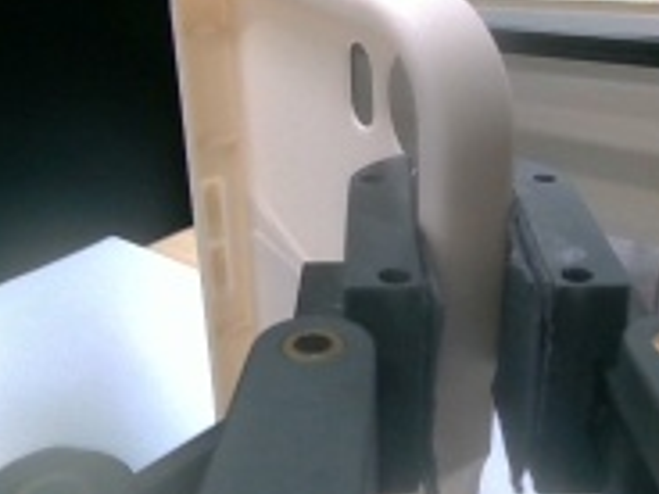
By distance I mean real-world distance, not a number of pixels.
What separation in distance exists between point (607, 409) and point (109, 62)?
1.68 metres

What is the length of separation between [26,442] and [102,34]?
128.7 centimetres

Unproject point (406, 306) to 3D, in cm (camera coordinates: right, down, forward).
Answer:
(0.8, 0.6, 7.8)

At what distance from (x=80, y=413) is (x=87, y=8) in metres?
1.26

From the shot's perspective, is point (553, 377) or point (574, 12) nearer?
point (553, 377)

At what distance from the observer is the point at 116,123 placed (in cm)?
168.0

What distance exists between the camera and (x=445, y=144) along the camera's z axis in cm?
8.6

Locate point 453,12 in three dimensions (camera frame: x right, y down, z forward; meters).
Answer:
(0.014, -0.027, 0.086)

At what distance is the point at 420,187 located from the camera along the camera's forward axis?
0.09m

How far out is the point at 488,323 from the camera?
94mm

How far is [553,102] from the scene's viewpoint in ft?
5.09

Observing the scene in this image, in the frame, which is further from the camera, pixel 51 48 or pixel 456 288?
pixel 51 48

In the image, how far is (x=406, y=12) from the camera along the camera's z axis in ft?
0.28

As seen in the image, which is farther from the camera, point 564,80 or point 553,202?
point 564,80

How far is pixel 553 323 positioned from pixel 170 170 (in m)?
1.77

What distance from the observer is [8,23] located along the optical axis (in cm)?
147.6

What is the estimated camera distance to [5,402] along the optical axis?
526mm
